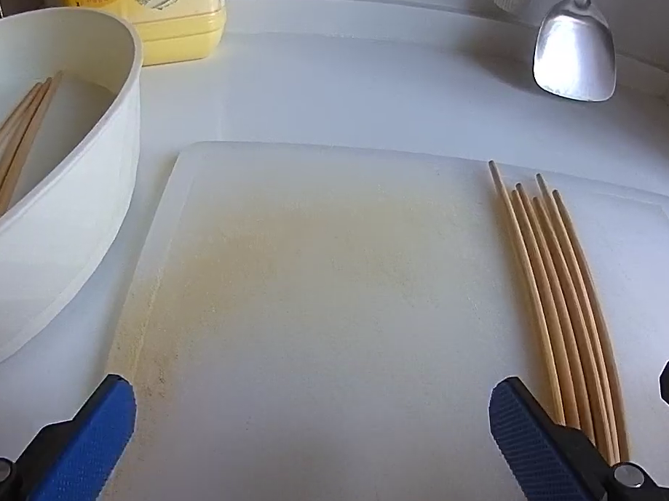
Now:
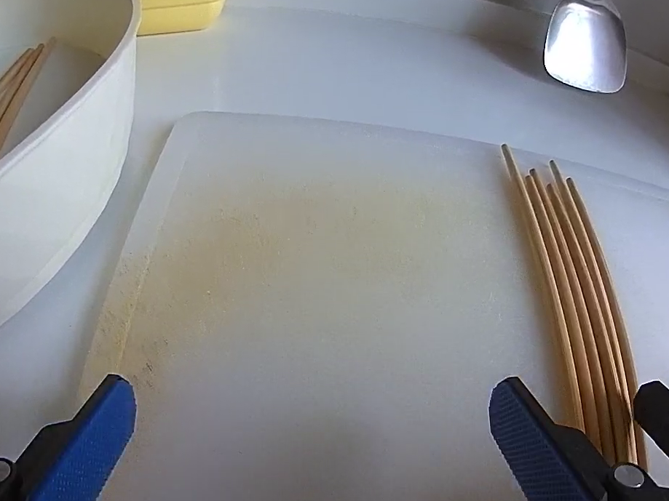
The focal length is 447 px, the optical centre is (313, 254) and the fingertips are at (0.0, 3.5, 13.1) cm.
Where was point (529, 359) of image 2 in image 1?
[515, 365]
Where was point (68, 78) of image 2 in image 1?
[76, 111]
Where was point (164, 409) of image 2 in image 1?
[169, 412]
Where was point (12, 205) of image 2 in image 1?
[37, 234]
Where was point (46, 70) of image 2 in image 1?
[55, 103]
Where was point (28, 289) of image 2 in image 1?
[49, 310]
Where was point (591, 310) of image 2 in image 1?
[573, 317]
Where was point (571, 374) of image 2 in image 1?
[553, 381]
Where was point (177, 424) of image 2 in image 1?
[180, 426]
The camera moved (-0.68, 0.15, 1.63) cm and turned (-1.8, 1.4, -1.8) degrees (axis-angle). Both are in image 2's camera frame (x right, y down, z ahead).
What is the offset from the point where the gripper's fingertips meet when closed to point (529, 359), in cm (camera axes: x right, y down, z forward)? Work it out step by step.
In image 1: (515, 365)
Lens distortion: too large to triangulate
Depth by eye ≈ 16.0 cm
Right of the camera ≈ 8.6 cm
Down from the camera ≈ 4.2 cm
From the fingertips = (right, down, depth) − fingertips = (8.6, 4.2, 16.0) − (0.0, 3.5, 13.1) = (8.6, 0.7, 2.9) cm
If I closed now, would that point be between the fingertips? no
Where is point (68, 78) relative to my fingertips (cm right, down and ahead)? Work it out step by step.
In image 1: (76, 111)
Lens distortion: too large to triangulate
Depth by eye ≈ 23.1 cm
Right of the camera ≈ -15.2 cm
Down from the camera ≈ -10.9 cm
From the fingertips = (right, down, depth) − fingertips = (-15.2, -10.9, 23.1) − (0.0, 3.5, 13.1) = (-15.2, -14.4, 10.0) cm
If I closed now, would that point be between the fingertips? no
